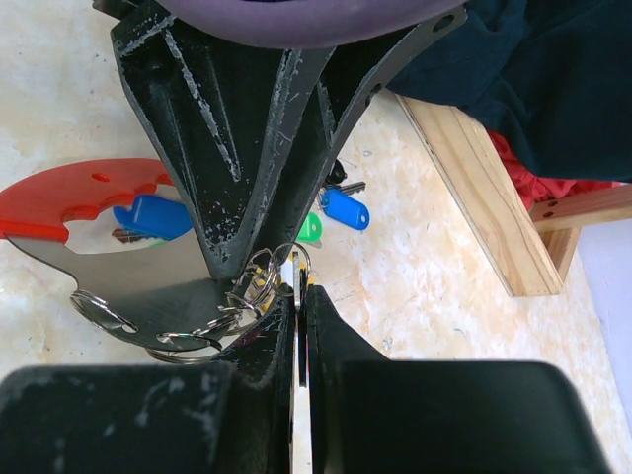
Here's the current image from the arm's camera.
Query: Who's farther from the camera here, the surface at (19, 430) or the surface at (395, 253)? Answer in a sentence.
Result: The surface at (395, 253) is further.
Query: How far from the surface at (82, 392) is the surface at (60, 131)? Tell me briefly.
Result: roughly 0.198 m
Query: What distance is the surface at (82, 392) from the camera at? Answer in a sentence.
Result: It's 0.034 m away.
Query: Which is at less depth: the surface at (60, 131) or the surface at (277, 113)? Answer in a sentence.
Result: It's the surface at (277, 113).
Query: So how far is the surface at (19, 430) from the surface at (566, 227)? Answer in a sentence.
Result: It's about 0.513 m.
